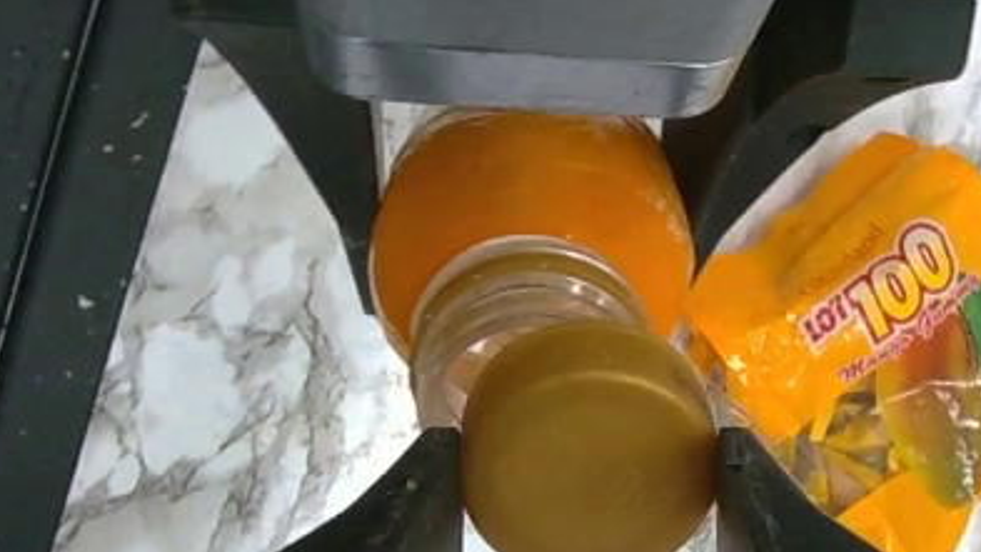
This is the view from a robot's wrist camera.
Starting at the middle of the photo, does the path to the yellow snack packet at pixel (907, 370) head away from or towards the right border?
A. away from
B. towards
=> B
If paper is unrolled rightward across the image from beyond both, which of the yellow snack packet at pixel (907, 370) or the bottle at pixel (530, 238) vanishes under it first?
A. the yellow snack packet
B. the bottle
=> B
